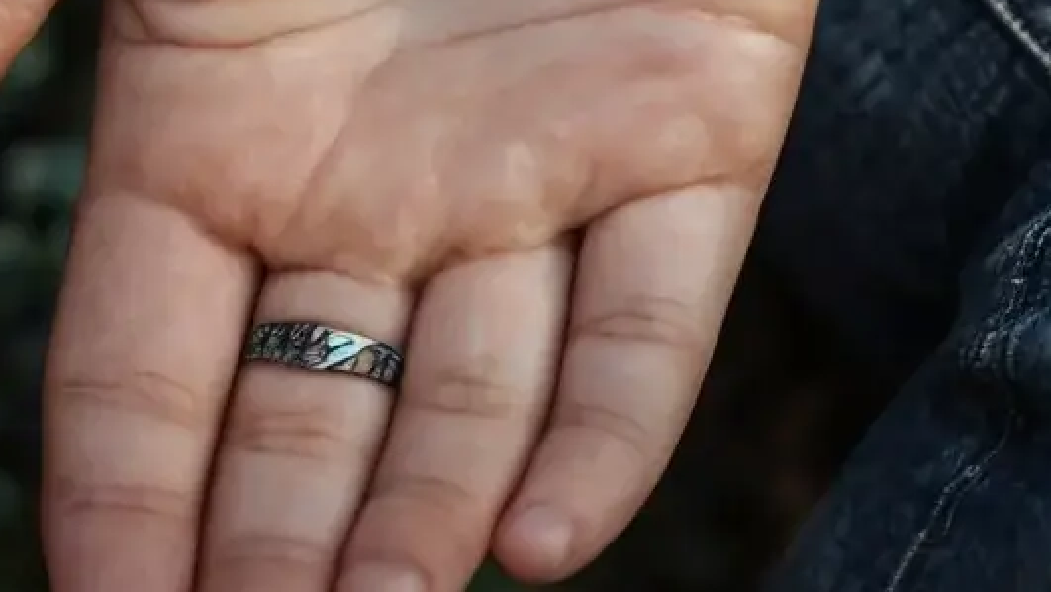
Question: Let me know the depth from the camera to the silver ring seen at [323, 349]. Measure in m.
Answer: Maybe 0.388 m.

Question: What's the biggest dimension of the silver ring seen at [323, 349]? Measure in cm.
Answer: Best guess, 2.0 cm.

